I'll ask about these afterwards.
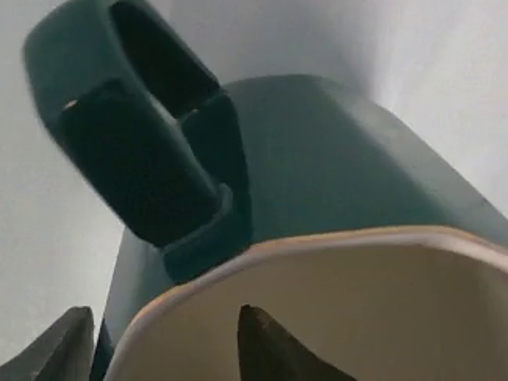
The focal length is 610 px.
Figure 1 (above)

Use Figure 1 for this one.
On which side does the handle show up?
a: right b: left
b

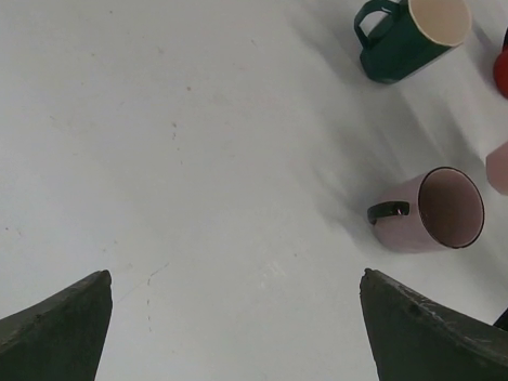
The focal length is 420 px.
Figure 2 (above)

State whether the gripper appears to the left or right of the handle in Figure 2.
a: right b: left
b

